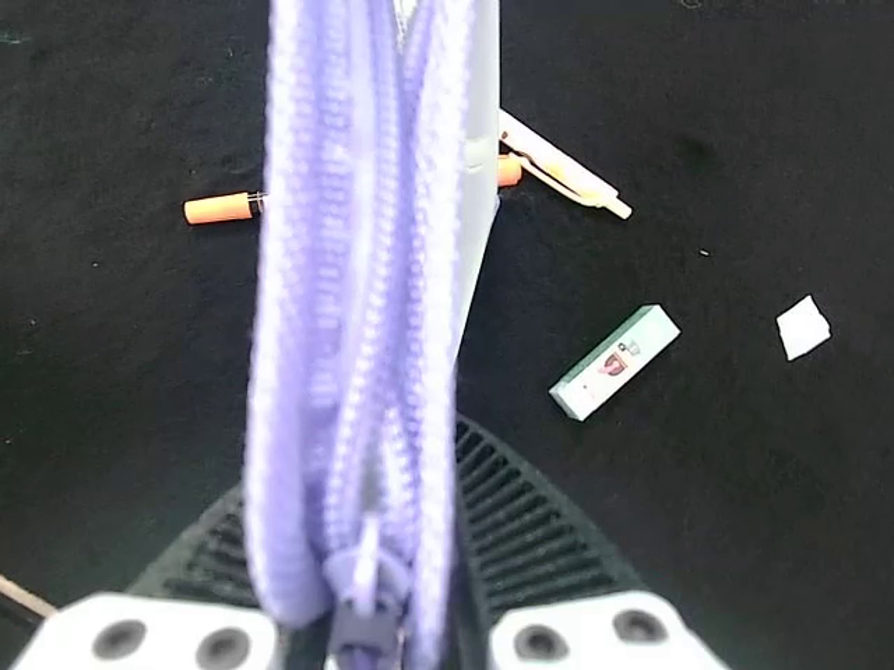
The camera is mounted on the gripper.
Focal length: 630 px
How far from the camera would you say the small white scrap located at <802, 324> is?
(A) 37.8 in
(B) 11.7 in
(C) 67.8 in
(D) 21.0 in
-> B
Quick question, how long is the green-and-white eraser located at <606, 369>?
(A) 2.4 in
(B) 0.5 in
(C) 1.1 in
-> A
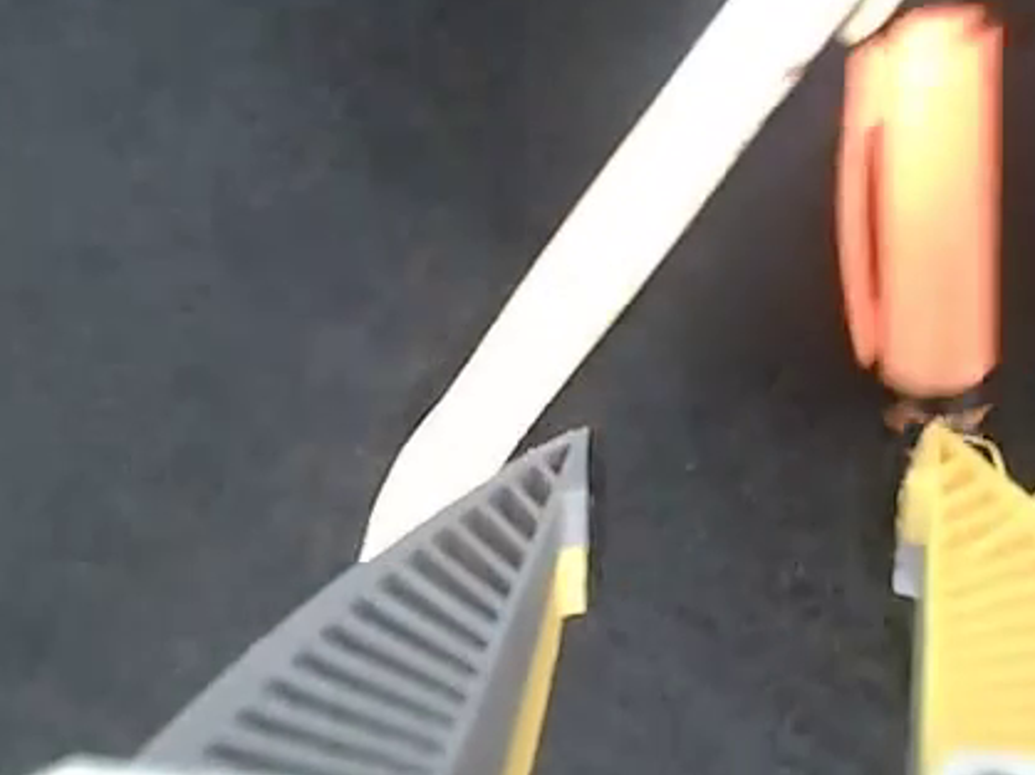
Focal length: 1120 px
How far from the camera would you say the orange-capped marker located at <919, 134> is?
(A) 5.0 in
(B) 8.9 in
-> A
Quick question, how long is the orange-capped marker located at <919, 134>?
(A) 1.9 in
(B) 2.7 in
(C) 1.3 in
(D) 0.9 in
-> A
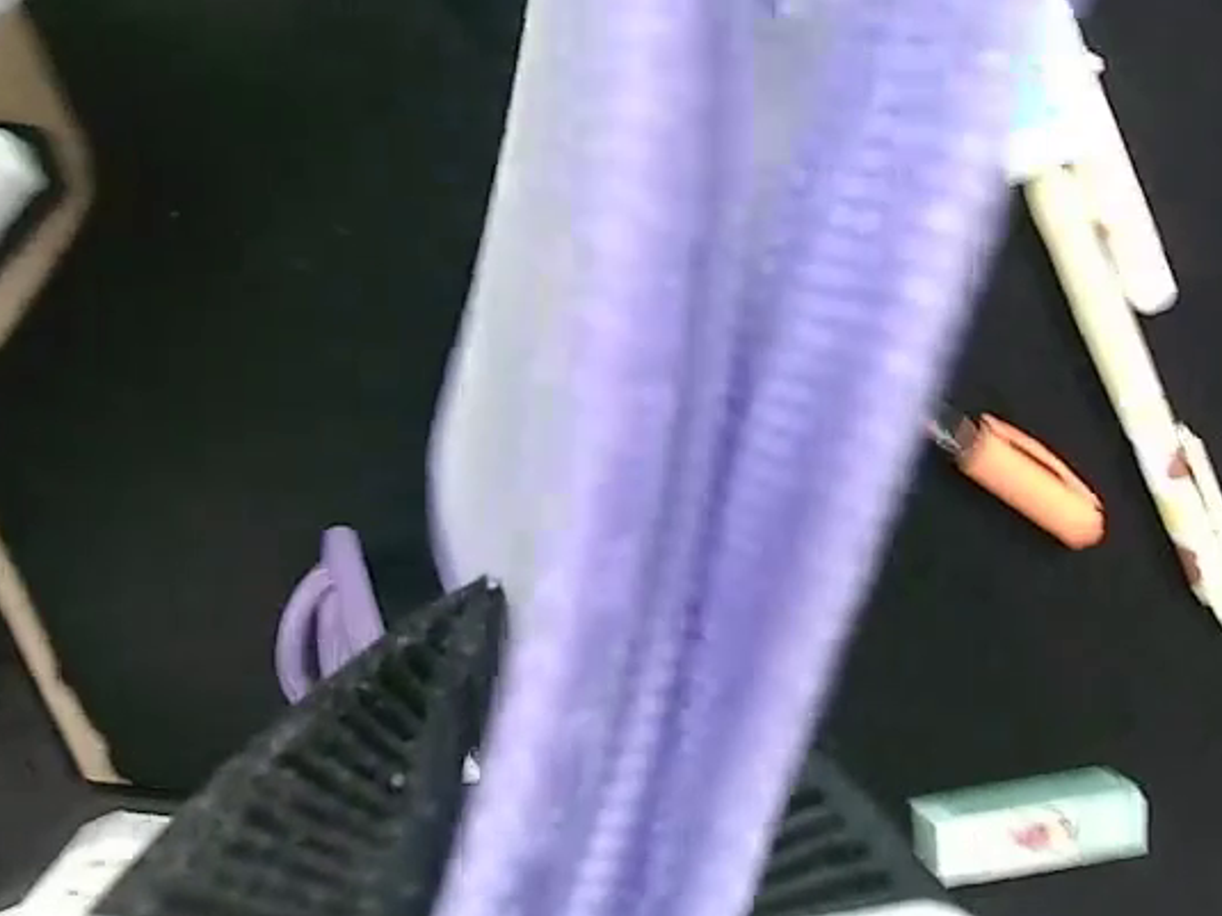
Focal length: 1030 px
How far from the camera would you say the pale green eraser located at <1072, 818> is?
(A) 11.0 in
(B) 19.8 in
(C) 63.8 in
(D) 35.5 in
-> A
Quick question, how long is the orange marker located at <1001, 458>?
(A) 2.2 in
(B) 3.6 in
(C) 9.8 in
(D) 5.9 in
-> A
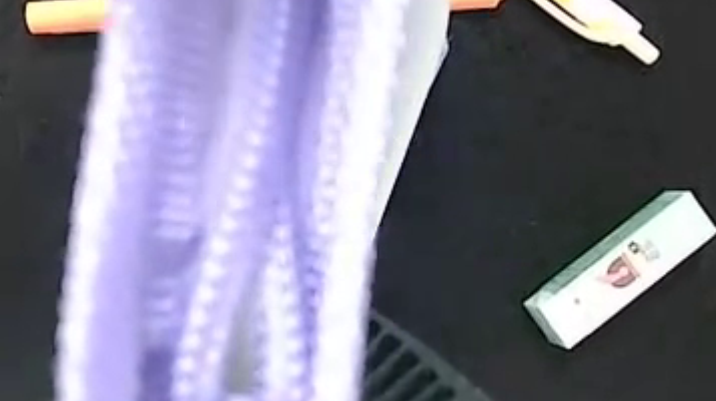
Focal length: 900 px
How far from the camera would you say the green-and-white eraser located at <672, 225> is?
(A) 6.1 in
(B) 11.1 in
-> B
